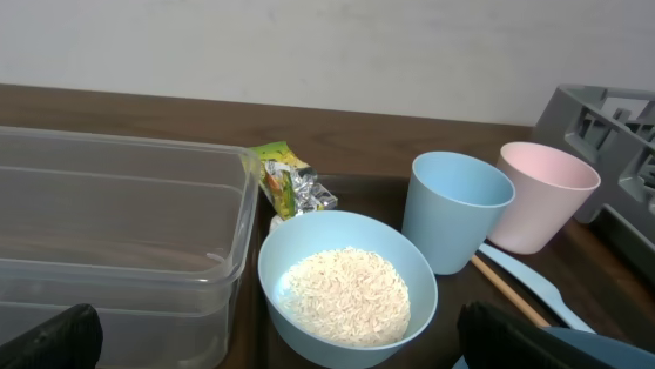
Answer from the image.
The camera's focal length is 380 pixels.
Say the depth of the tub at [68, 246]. about 0.314 m
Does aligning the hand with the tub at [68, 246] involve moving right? no
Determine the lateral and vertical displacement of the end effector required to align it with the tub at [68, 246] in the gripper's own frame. left: 0.176 m, then down: 0.110 m
